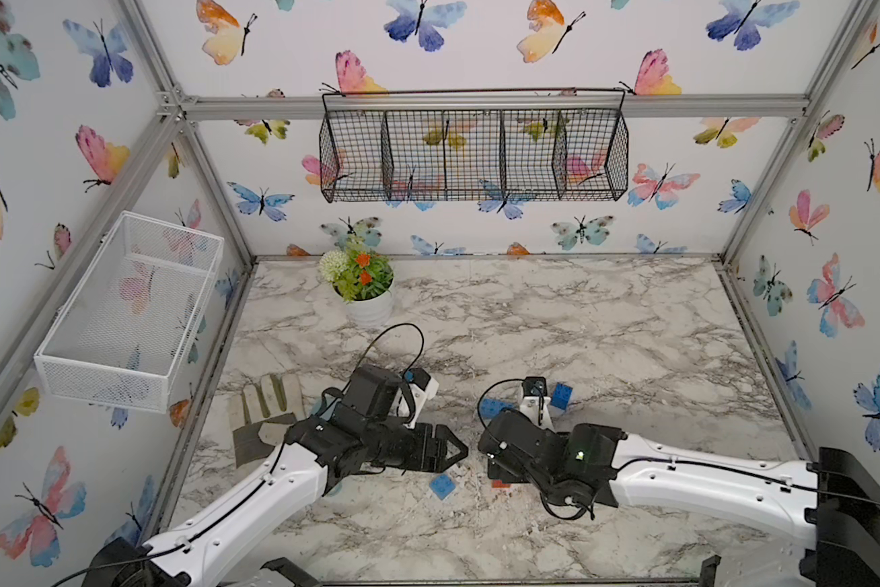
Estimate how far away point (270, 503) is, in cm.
50.5
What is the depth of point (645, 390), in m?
1.005
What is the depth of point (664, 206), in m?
1.160
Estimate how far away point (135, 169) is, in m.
0.819
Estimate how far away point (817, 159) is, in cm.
96.7
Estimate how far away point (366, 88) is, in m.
0.945
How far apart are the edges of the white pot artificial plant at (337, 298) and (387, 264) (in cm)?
11.5
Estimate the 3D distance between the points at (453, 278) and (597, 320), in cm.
34.2
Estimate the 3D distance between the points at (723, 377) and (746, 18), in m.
0.655
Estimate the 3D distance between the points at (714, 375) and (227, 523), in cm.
91.8
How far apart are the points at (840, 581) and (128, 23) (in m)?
1.176
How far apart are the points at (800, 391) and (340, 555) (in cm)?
93.2
